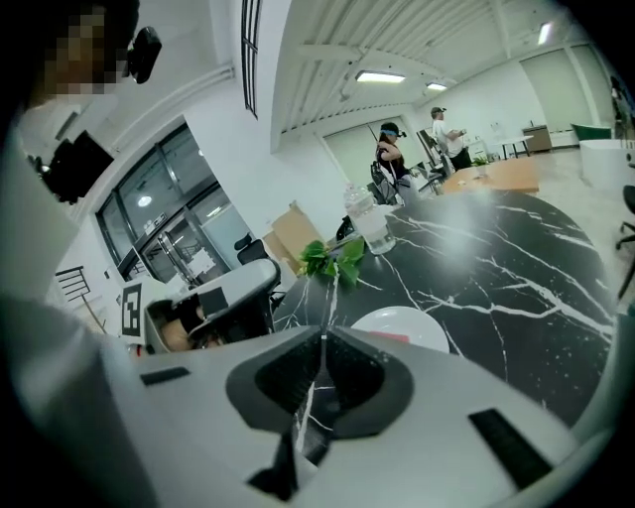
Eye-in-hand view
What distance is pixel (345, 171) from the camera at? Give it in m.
Around 3.265 metres.
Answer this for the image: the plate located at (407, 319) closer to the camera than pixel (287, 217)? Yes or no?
Yes.
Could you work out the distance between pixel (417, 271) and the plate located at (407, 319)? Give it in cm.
Around 11.4 centimetres.
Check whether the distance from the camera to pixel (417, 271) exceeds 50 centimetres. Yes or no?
No.
